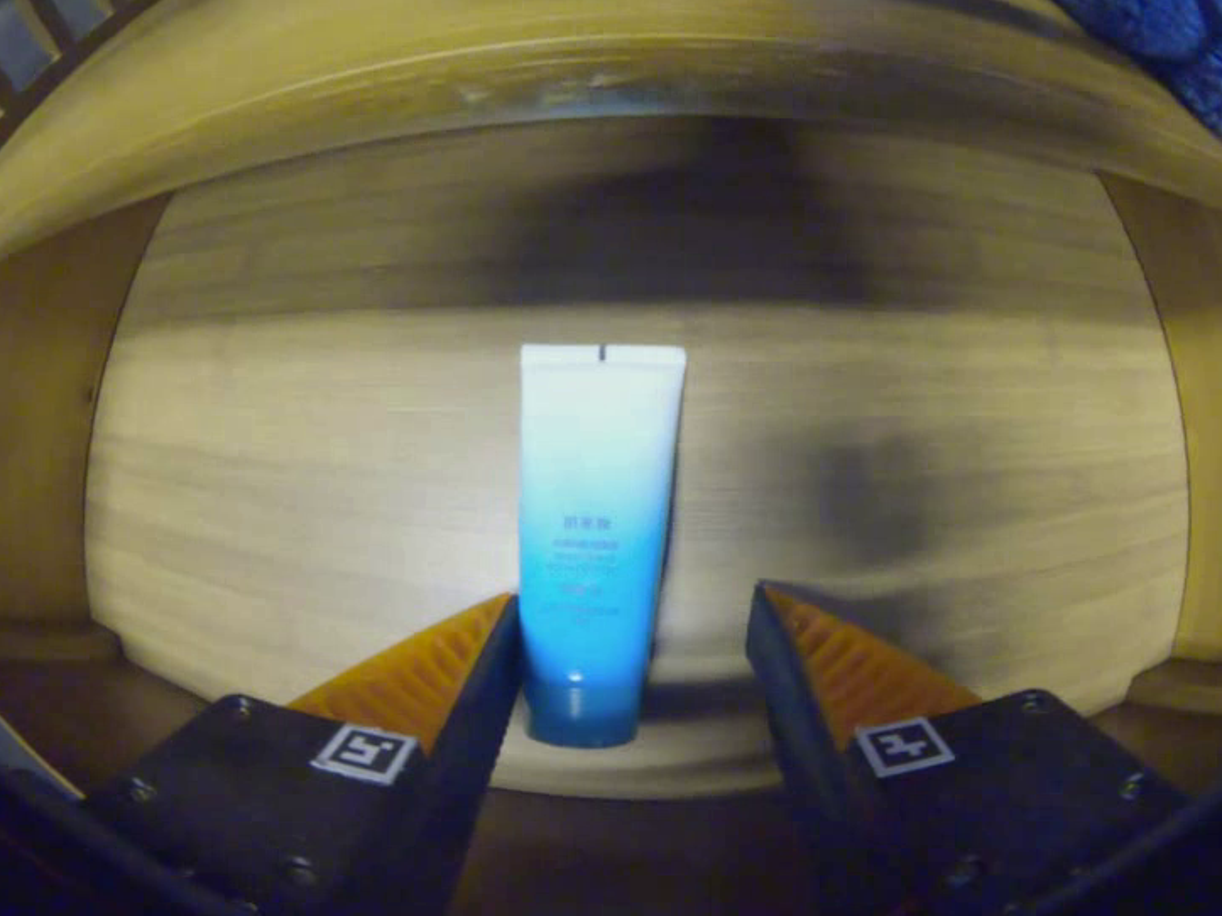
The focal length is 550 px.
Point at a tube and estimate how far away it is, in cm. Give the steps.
Position in the image: (599, 528)
Edges: (519, 544), (667, 548)
Size in the image = √((667 − 519)² + (548 − 544)²) = 148 px
True size ≈ 3.6 cm
Distance from the camera = focal length × true size / size in the image = 550 × 3.6 / 148 = 13.4 cm
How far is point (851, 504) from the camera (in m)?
0.15
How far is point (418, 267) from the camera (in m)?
0.18
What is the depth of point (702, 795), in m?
0.13
